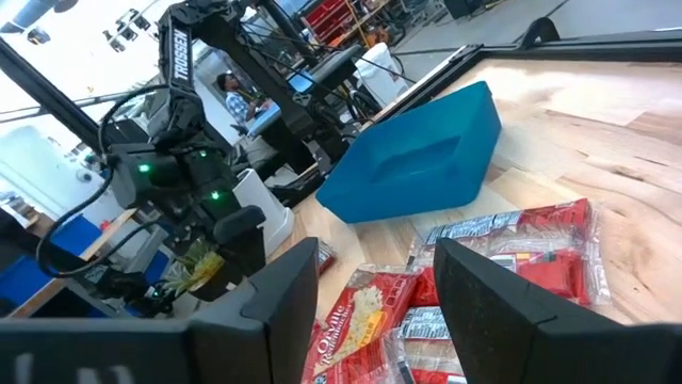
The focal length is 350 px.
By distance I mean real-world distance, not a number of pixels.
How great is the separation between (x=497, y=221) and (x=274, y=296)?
302 mm

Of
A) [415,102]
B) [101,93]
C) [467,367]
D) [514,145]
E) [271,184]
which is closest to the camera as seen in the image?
[467,367]

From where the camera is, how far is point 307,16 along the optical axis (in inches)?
156.62

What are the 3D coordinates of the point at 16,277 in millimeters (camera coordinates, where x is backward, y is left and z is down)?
(-1512, 1451, 369)

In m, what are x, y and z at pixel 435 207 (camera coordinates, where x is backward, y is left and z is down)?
(-0.425, -0.114, 0.016)

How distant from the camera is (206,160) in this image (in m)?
0.469

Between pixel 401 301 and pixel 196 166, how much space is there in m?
0.319

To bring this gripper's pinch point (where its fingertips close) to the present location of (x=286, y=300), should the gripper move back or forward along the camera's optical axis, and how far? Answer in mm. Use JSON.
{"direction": "back", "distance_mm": 42}

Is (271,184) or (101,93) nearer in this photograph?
(271,184)

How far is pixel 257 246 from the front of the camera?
467mm

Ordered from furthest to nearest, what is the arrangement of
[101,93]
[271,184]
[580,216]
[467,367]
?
[101,93] > [271,184] > [580,216] > [467,367]

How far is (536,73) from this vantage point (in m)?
0.551

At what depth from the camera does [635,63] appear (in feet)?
1.343

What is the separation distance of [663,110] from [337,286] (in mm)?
391

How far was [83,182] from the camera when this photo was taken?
309.2cm

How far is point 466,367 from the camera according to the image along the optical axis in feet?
0.272

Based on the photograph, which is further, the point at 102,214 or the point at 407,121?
the point at 102,214

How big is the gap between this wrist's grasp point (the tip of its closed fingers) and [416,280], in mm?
238

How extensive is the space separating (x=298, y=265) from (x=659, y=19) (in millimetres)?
2862

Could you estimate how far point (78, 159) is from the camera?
3140mm

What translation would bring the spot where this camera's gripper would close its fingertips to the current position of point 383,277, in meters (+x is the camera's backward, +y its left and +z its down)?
(-0.255, -0.032, 0.070)

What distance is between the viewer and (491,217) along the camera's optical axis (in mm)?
334

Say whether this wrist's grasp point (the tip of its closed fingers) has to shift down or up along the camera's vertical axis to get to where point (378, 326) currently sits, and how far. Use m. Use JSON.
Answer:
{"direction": "down", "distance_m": 0.103}

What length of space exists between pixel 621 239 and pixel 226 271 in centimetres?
56.8

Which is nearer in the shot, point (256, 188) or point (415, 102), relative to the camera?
point (256, 188)

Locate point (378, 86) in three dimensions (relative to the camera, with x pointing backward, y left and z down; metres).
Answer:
(-3.351, -0.348, -1.048)

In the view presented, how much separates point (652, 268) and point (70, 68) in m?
4.423
